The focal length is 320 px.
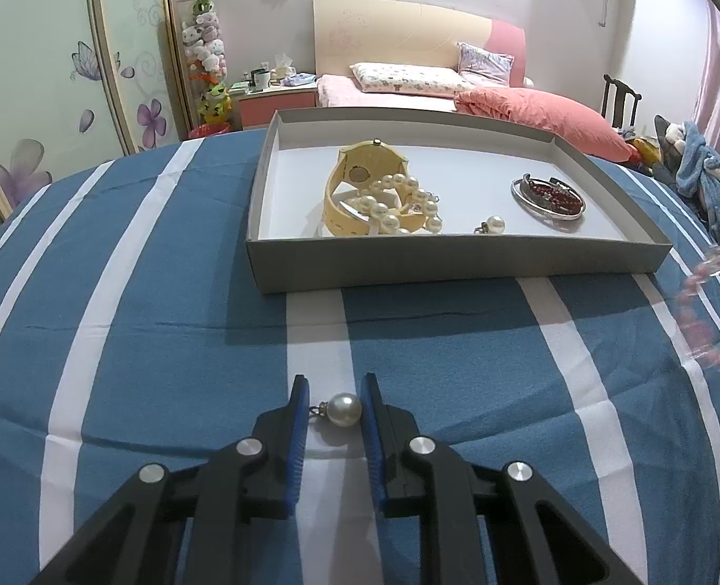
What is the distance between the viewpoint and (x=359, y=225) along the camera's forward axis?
165 millimetres

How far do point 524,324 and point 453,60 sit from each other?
2234mm

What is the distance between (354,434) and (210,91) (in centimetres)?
204.0

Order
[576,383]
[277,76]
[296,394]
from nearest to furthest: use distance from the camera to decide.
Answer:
[296,394] → [576,383] → [277,76]

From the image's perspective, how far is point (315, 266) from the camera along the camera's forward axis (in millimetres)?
147

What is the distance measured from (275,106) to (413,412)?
1.859 metres

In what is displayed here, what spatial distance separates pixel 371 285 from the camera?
0.165 meters

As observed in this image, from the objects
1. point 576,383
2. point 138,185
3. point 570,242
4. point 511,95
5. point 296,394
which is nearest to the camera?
point 296,394

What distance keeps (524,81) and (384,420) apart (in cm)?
262.2

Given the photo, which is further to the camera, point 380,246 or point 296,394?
point 380,246

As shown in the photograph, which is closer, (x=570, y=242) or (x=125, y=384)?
(x=125, y=384)

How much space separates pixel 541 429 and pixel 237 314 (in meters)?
0.153

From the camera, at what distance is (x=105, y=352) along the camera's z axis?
12.8 centimetres

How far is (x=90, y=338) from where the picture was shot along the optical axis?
0.434 ft

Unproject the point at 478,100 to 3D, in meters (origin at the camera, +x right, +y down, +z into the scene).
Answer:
(0.514, -0.815, 1.132)

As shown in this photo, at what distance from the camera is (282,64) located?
61.03 inches

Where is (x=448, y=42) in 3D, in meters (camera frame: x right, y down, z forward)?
(0.605, -1.625, 1.572)

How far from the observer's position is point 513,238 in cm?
14.8

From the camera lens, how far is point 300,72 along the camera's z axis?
5.549ft

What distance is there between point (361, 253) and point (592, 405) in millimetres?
138

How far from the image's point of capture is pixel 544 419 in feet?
0.394

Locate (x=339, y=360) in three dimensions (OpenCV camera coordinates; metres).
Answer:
(-0.009, 0.029, 0.137)

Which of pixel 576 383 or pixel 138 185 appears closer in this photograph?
pixel 576 383
